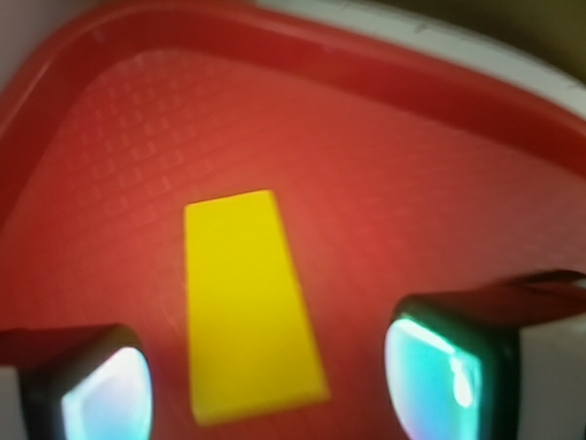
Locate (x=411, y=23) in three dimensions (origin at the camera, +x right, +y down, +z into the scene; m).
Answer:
(0.060, -0.098, 0.159)

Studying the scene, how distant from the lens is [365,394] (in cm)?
10.1

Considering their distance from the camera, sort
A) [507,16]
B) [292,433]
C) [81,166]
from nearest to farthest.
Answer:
1. [292,433]
2. [81,166]
3. [507,16]

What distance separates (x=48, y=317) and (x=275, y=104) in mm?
117

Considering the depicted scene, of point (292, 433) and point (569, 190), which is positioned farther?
point (569, 190)

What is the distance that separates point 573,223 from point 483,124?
0.178ft

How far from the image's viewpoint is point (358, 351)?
0.10m

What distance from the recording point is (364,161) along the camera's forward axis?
12.7 centimetres

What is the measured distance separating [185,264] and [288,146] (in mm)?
60

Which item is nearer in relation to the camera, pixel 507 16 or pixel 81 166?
pixel 81 166

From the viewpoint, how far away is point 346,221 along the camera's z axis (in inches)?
4.67

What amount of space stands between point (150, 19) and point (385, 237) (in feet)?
0.43

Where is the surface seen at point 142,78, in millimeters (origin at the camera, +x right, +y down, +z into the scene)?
(-66, -62, 135)

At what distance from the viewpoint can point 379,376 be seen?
103 mm

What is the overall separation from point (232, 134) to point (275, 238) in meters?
0.05

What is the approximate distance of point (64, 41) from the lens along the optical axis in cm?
12.0

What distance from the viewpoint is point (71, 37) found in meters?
0.12

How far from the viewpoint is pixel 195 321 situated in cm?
10.3

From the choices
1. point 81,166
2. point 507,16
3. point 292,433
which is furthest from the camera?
point 507,16

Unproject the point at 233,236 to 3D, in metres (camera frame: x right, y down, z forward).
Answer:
(-0.021, 0.006, 0.113)

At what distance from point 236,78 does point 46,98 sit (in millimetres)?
79

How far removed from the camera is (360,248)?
116 mm

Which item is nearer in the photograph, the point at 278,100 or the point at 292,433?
the point at 292,433
